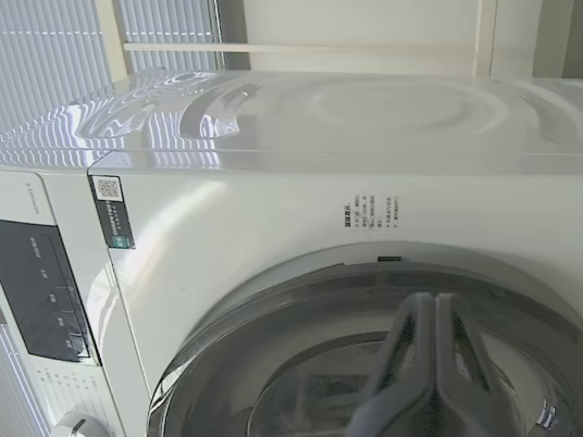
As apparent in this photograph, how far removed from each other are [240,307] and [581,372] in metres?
0.286

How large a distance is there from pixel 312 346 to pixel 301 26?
845mm

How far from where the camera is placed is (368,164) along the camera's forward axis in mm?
420

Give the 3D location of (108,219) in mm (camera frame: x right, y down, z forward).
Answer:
(-137, 0, 449)

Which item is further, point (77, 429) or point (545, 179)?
point (77, 429)

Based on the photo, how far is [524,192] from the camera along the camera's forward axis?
39.3 centimetres

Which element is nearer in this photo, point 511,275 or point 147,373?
point 511,275

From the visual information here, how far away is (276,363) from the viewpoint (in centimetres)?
45.5

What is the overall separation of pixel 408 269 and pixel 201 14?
36.10 inches

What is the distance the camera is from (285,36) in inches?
44.78

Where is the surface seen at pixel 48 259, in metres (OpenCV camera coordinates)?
(-0.190, 0.033, 0.478)

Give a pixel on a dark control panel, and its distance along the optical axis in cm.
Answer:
(37, 289), 49.5 cm

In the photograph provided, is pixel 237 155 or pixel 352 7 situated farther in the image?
pixel 352 7

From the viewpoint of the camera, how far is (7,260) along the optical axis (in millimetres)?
491

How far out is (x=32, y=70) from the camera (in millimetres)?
1192

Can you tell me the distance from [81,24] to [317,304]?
0.957 m

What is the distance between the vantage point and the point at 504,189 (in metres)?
0.395

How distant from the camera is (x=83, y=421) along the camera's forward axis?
539mm
